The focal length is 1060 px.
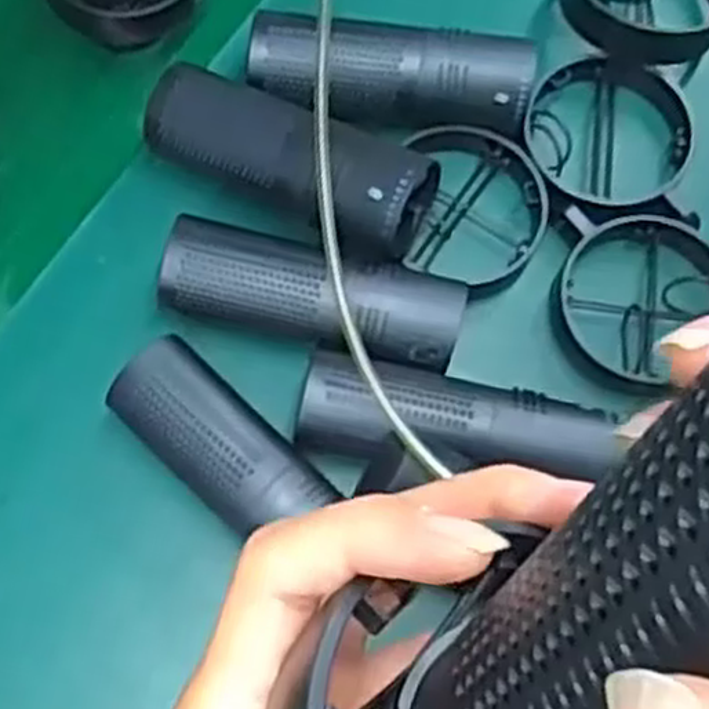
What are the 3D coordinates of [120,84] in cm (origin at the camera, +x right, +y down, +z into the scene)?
(-15.0, -17.2, 67.6)

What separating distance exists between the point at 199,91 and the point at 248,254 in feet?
0.36

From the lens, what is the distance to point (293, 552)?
0.650 feet

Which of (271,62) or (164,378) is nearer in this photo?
(164,378)

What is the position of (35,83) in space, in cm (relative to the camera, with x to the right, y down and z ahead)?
(-20.3, -17.2, 66.6)

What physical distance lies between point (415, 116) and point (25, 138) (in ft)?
0.80

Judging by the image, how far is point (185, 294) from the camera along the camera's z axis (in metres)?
0.57

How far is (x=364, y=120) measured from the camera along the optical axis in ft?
2.06

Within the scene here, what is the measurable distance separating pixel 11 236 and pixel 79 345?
103 mm

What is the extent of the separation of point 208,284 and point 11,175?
0.18 metres

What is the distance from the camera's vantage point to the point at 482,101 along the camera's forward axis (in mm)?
622

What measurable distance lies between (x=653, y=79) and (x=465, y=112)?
122 mm

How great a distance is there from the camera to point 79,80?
2.203ft

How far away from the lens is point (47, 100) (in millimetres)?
667

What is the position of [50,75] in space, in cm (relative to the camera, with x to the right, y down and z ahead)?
(-19.4, -17.7, 66.8)

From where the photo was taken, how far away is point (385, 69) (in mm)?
615

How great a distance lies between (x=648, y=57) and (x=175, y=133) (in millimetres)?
287

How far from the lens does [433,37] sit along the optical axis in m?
0.62

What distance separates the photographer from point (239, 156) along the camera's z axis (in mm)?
585
